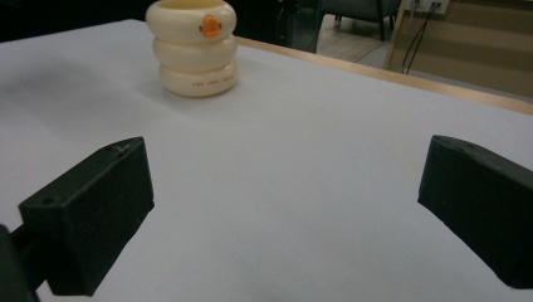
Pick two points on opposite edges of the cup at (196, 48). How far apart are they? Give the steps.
True size ≈ 9.7 cm
Edge pixels: (153, 48), (236, 48)
Apparent size = 236 - 153 = 83 px
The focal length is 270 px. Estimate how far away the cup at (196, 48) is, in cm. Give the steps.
Distance = focal length × true size / apparent size = 270 × 9.7 / 83 = 31.6 cm
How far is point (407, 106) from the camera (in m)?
0.33
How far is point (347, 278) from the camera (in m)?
0.16
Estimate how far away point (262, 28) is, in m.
1.54
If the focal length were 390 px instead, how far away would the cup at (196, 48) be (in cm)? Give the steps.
Distance = focal length × true size / apparent size = 390 × 9.7 / 83 = 45.6 cm
